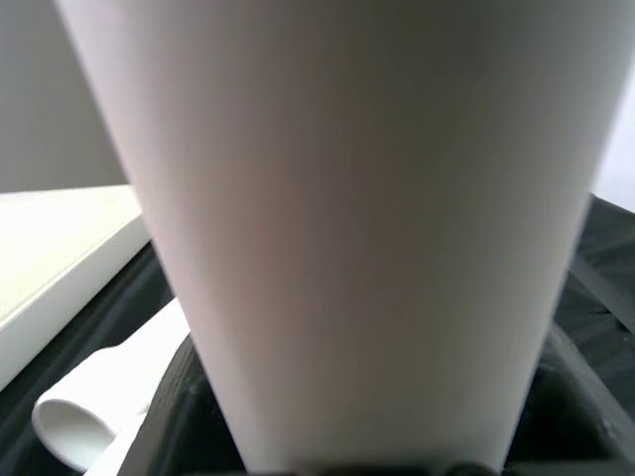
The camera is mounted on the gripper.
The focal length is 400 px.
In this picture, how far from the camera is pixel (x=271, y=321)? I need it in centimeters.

It's about 4.9cm away.

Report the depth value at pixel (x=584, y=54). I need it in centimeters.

I'd say 3.8cm.

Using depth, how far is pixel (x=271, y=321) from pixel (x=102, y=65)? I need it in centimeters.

3.3cm or so.

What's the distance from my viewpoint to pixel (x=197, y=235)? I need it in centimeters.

It's roughly 4.6cm from the lens.

